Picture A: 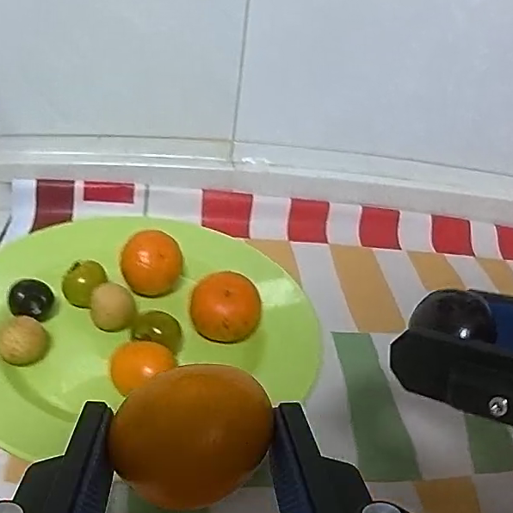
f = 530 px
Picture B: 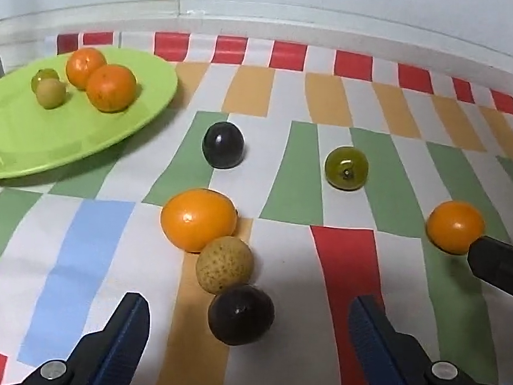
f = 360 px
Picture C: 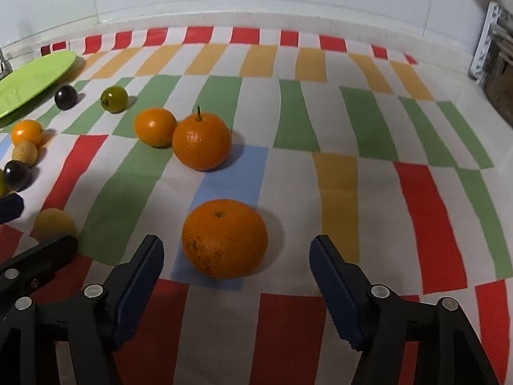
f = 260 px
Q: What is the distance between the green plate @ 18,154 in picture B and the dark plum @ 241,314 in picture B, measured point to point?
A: 8.2 in
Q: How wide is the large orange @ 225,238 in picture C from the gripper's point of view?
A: 1.6 in
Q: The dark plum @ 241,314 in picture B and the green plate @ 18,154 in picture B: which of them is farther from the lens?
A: the green plate
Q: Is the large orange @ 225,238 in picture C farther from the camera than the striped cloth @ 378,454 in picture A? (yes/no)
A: no
